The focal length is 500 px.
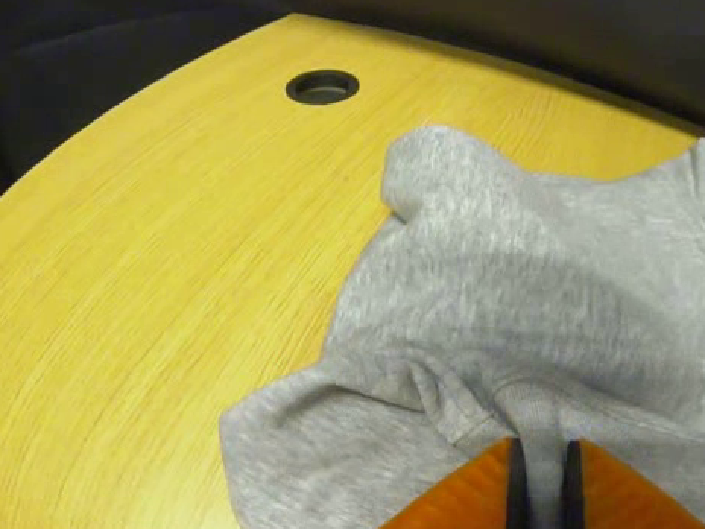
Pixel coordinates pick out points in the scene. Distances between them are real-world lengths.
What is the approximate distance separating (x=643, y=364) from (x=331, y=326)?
117mm

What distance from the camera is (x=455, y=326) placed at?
0.167 meters

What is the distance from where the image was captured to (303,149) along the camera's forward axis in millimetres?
274

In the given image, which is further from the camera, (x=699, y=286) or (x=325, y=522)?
(x=699, y=286)

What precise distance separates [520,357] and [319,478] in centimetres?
8.2

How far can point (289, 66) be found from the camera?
0.351 meters

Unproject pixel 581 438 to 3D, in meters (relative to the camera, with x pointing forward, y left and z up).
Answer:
(0.129, -0.066, -0.063)

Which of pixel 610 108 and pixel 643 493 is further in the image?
pixel 610 108

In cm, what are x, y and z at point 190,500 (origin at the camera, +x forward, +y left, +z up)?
(14.6, 6.6, -8.8)

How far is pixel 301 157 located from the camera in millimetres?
269

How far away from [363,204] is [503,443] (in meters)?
0.150

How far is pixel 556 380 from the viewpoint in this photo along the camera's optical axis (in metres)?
0.147

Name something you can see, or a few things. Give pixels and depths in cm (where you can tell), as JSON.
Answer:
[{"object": "grey sweatshirt", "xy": [648, 335], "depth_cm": 15.8}, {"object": "yellow wooden table", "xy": [101, 289]}]

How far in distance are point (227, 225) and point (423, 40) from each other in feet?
0.892

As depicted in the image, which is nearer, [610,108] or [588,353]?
[588,353]

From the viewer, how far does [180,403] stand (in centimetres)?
17.2

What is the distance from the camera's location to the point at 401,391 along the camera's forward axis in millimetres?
155

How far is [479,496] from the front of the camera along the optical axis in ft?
0.334
